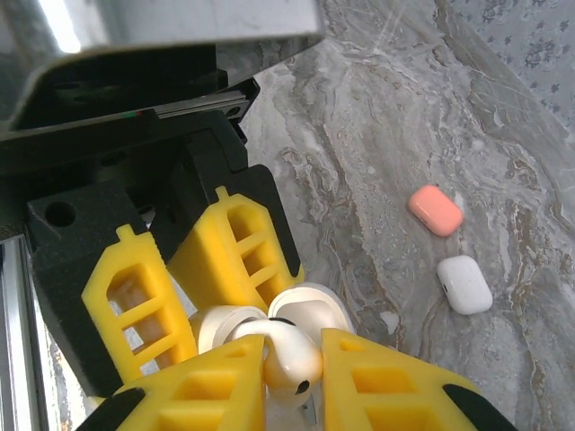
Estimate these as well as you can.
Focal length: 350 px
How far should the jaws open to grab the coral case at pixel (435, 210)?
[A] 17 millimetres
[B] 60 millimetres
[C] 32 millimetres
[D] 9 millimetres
[B] 60 millimetres

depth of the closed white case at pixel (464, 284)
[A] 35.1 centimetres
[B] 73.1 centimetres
[A] 35.1 centimetres

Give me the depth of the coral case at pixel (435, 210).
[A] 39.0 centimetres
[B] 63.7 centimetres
[A] 39.0 centimetres

